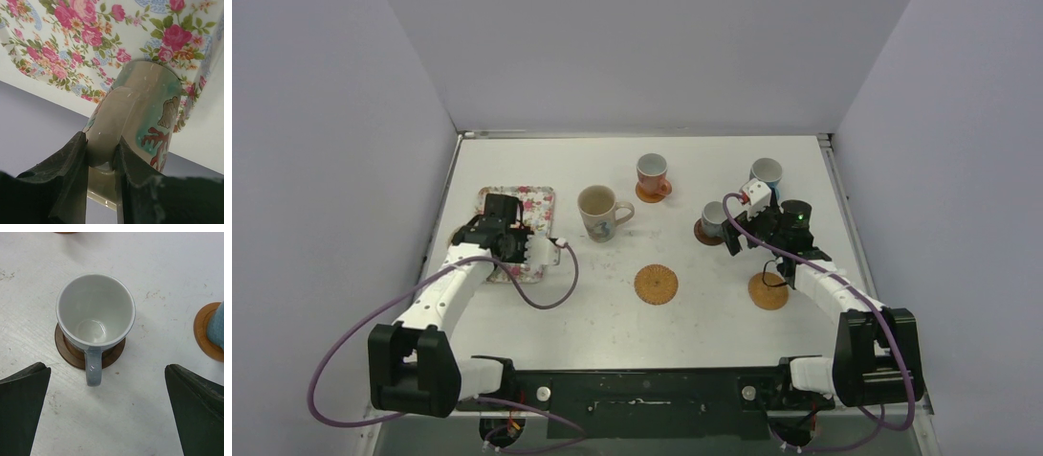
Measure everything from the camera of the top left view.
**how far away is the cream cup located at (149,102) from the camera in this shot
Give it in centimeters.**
The camera sees the cream cup located at (149,102) at a depth of 17.0 centimeters.

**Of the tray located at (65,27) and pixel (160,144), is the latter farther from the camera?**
no

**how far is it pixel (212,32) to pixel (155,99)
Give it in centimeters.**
The distance separating pixel (212,32) and pixel (155,99) is roughly 6.8 centimeters.

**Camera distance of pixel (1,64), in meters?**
The range from the camera to pixel (1,64) is 0.414 meters.

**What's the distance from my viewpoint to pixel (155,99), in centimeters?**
The range from the camera to pixel (155,99) is 17.6 centimeters.

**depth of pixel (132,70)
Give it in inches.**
Pixel (132,70) is at a depth of 8.0 inches.

